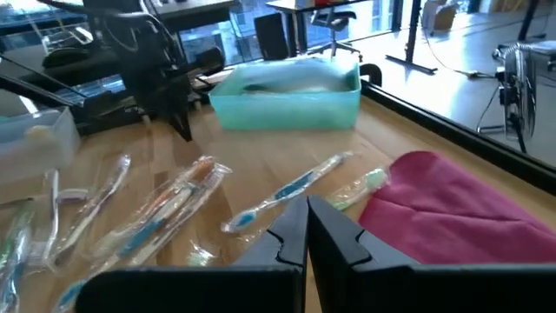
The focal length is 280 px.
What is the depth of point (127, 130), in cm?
55.1
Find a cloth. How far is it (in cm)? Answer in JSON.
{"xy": [437, 214], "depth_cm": 28.7}
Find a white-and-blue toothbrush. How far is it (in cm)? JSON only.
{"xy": [296, 187], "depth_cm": 34.9}
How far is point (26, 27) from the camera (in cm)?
259.7
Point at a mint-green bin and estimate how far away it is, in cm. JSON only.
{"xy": [301, 109], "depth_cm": 45.4}
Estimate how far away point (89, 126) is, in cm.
55.0
